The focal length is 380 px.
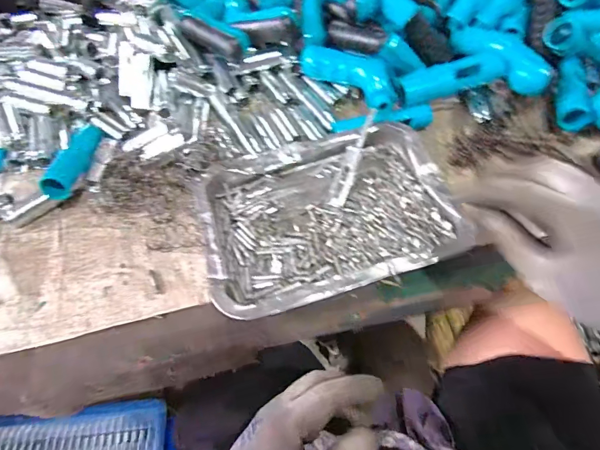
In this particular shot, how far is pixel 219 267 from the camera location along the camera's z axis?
36.3 cm

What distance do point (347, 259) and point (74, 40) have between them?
0.512 m

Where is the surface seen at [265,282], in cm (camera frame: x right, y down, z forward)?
(-3.3, 5.5, 36.5)

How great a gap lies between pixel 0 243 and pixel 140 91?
0.813ft

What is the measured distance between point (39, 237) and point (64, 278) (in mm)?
71

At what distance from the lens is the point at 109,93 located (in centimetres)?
53.3

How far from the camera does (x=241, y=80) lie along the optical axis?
20.85 inches

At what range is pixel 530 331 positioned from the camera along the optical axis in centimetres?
43.2

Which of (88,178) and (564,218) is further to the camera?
(88,178)

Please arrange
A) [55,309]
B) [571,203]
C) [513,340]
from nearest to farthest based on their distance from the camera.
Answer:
1. [571,203]
2. [55,309]
3. [513,340]

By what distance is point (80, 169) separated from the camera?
44.3 cm

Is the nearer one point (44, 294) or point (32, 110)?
point (44, 294)

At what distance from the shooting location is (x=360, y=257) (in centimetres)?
37.8

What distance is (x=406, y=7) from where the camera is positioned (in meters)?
0.475

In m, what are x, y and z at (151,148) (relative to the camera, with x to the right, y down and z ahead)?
(-0.177, -0.091, 0.455)

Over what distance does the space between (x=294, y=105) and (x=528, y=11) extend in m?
0.332

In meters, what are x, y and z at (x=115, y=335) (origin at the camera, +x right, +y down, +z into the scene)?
(-0.173, 0.103, 0.357)

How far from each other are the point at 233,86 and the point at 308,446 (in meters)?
0.423

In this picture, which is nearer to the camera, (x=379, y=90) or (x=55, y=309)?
(x=55, y=309)

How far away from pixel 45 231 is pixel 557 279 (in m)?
0.493

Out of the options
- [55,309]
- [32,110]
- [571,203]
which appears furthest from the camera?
[32,110]

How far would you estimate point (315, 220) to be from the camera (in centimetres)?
41.1

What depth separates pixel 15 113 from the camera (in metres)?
0.485
